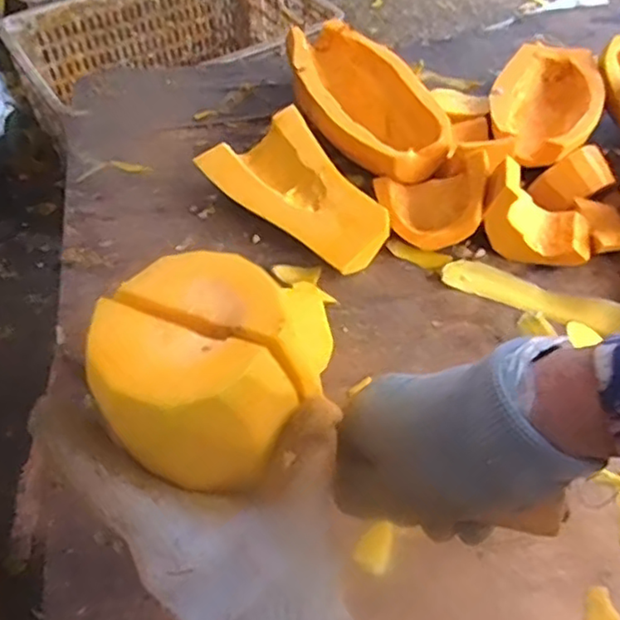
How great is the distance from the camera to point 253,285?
0.938 feet

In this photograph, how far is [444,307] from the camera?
0.575 metres

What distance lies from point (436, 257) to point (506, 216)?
76mm

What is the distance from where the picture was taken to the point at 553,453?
0.790ft

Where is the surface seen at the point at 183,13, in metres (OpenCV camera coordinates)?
(-0.258, -0.606, 1.292)

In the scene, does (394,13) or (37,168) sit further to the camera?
(394,13)

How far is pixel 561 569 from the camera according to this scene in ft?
1.429

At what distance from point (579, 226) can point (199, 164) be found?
378mm

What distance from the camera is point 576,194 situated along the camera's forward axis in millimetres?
640

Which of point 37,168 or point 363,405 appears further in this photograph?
point 37,168

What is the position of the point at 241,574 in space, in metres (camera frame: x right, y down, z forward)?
(-0.030, 0.116, 0.284)

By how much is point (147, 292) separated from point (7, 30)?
42.23 inches

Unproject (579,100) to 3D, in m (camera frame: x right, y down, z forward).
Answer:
(0.299, -0.232, 0.694)

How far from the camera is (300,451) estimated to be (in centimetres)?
27.9

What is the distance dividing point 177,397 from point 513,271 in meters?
0.436

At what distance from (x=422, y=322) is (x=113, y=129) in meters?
0.427

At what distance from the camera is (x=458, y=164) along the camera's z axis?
0.605 metres

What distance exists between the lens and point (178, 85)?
78.8 cm

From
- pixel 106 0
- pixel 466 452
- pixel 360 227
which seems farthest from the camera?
pixel 106 0

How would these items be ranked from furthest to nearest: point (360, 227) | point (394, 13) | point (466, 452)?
point (394, 13) > point (360, 227) > point (466, 452)

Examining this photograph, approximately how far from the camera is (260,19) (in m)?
1.359

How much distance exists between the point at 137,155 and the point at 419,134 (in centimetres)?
31.0

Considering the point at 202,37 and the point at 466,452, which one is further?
the point at 202,37
